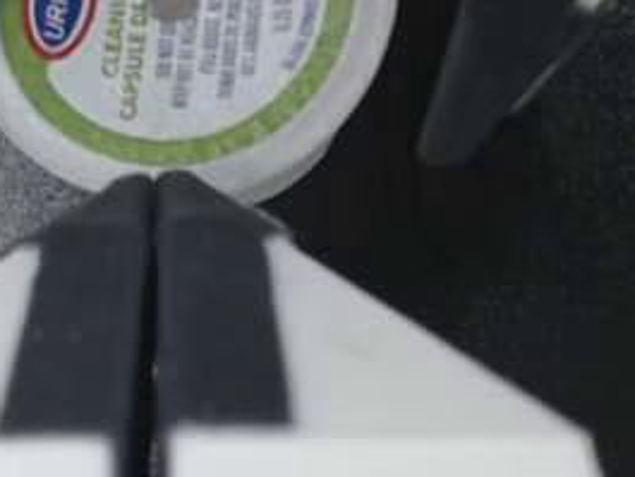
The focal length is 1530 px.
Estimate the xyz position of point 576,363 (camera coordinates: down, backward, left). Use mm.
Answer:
(16, -196, -32)

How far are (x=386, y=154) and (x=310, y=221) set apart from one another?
0.044 ft

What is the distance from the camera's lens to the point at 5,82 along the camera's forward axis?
0.15 meters

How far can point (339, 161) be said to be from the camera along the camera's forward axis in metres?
0.20

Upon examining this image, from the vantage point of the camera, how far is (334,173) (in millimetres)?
202

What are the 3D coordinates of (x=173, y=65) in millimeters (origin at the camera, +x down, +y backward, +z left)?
(-17, -152, 14)

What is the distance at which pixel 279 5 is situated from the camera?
151mm

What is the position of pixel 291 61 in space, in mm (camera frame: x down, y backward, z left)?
(-17, -151, 3)

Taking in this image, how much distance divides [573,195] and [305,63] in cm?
6.1

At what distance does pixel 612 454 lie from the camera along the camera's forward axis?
19.3 centimetres

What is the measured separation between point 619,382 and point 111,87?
79 millimetres

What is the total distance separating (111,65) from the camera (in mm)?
153

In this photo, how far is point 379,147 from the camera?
0.20 meters

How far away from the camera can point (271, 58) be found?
15.1cm

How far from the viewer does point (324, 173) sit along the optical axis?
20.2 centimetres
